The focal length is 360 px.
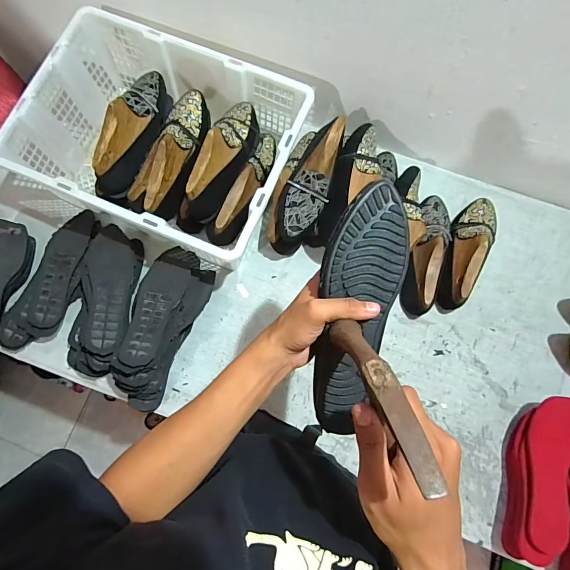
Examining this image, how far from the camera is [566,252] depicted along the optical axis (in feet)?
2.537

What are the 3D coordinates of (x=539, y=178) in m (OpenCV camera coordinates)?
(0.486, -0.200, 0.749)

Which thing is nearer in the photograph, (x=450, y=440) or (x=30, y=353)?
(x=450, y=440)

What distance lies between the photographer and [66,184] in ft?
1.965

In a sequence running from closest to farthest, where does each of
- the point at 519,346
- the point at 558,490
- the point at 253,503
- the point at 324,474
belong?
the point at 253,503
the point at 324,474
the point at 558,490
the point at 519,346

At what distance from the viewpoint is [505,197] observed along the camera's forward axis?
804 mm

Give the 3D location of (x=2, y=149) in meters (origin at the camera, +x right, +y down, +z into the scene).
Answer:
(-0.489, -0.232, 0.617)

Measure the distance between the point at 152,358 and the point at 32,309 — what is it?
26.8cm

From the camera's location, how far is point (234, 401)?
0.356 m

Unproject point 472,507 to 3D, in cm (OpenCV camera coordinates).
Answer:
(32.6, 39.2, 63.3)

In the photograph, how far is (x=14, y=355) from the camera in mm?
646

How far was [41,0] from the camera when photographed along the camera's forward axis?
840 millimetres

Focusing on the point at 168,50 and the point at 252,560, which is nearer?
the point at 252,560

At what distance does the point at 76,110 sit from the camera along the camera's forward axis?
740 mm

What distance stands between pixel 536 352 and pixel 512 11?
1.828 ft

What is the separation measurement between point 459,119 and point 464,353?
1.411 ft

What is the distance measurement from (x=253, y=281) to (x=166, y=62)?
449mm

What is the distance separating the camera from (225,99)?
0.743m

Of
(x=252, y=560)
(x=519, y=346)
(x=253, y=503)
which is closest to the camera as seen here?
(x=252, y=560)

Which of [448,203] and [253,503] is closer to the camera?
[253,503]

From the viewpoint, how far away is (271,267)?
0.746m

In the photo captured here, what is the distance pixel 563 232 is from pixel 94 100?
1.003 meters

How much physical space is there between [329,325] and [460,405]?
47.6 centimetres
